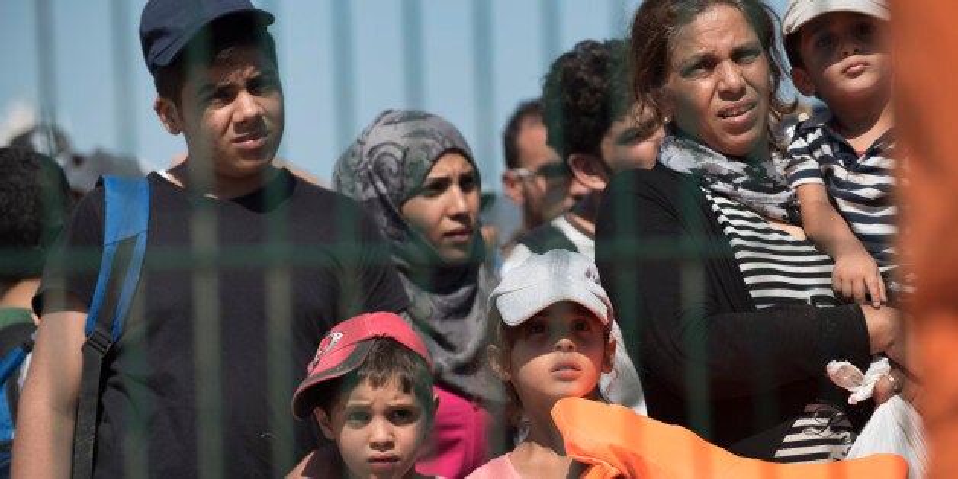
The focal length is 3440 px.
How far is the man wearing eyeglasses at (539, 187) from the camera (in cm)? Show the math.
Opposite edges: (539, 99), (504, 256)
Real size ≈ 40.6 cm
Size in the image = √((539 − 504)² + (256 − 99)²) = 161 px
Distance from the camera = focal length × real size / size in the image = 3440 × 40.6 / 161 = 867.5 cm
